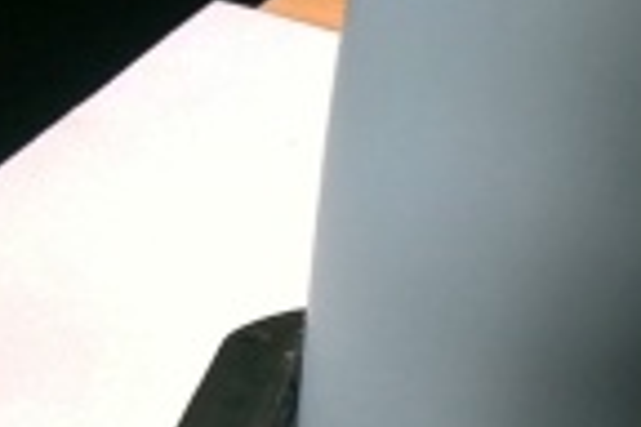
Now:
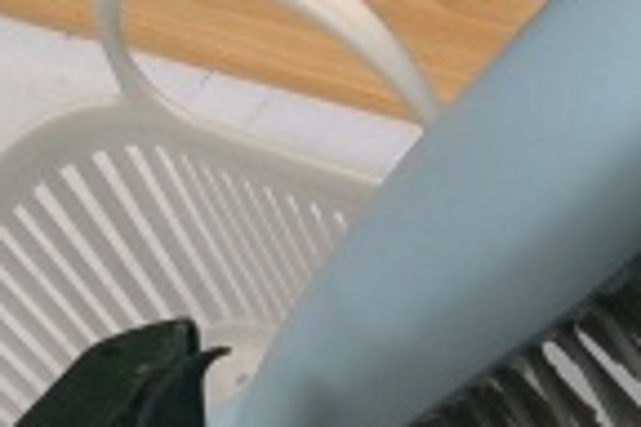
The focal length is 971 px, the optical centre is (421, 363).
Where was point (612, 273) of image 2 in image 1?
moved
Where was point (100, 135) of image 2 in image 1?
hidden
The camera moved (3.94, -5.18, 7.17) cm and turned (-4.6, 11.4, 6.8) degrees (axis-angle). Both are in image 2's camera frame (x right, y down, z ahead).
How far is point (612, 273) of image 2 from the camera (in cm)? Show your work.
Same point in image 1: it moved, so can't triangulate
Estimated depth: about 8.8 cm
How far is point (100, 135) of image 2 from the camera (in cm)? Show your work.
Same point in image 1: hidden, so can't triangulate
Estimated depth: about 22.6 cm
